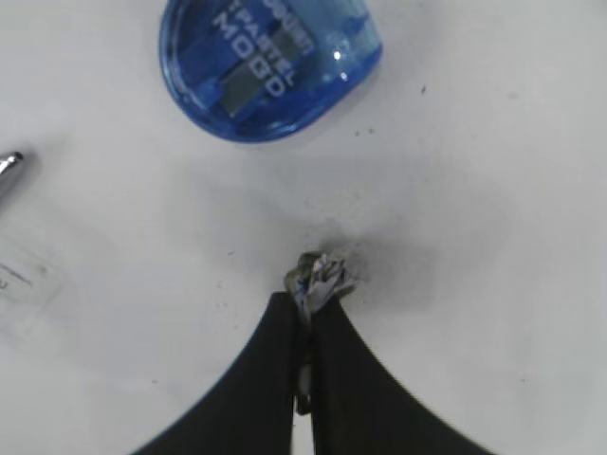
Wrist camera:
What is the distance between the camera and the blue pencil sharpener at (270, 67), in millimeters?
87

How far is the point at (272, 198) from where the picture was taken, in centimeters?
11.6

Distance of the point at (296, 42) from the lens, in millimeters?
86

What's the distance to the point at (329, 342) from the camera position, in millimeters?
91

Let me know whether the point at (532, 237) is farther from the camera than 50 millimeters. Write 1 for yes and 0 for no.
1

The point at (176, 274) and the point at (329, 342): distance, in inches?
2.0

